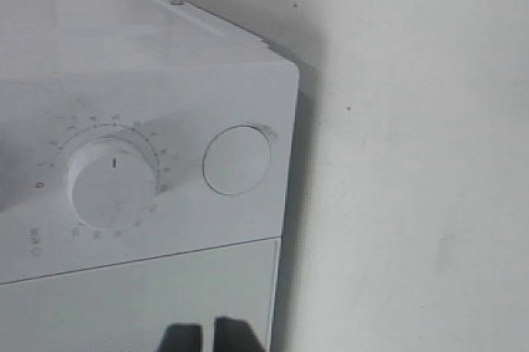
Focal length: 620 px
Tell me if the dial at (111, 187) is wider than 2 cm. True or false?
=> true
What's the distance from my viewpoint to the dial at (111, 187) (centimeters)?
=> approximately 25.8 cm
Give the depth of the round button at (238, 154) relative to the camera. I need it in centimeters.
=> approximately 29.2 cm
